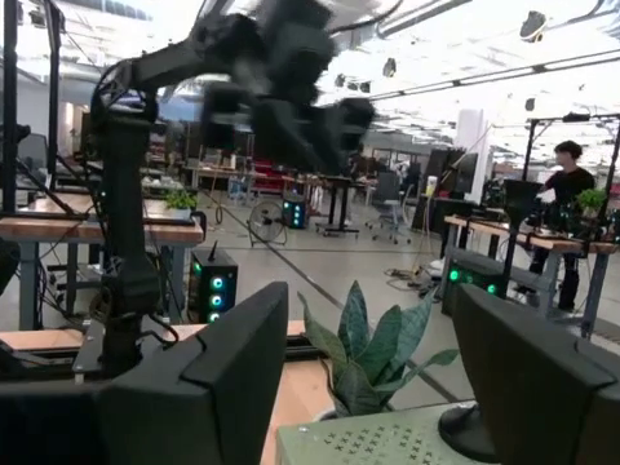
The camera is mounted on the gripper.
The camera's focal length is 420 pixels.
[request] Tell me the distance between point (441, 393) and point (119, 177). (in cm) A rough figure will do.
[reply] 215 cm.
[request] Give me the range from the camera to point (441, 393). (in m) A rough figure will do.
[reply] 2.28 m.
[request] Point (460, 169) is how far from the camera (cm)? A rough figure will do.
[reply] 400 cm.
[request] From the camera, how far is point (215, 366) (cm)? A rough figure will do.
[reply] 6 cm.
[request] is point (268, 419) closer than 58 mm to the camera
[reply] No.
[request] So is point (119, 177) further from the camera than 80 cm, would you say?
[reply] No.
